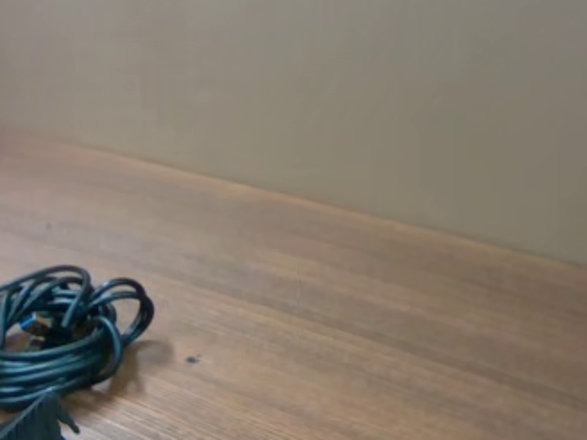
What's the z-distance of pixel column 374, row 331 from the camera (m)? 0.455 m
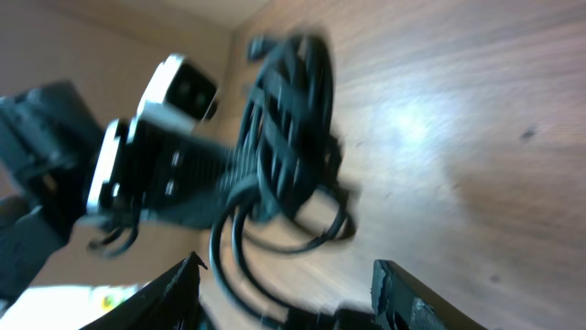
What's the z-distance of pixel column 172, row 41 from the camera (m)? 0.826 m
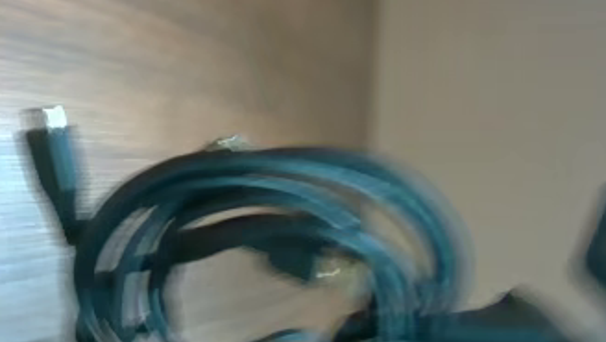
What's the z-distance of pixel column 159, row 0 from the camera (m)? 0.422 m
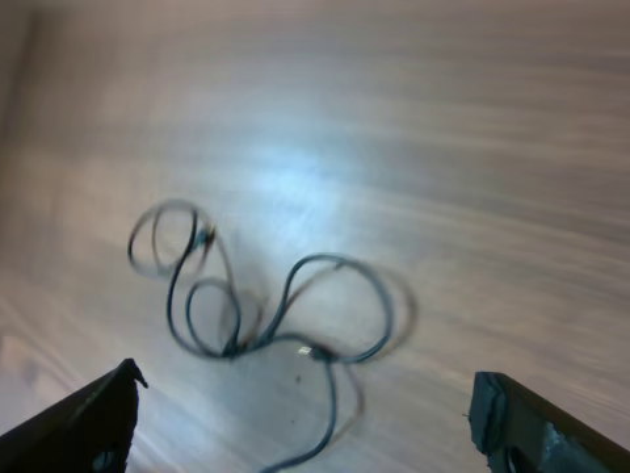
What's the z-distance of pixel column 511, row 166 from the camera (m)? 0.365 m
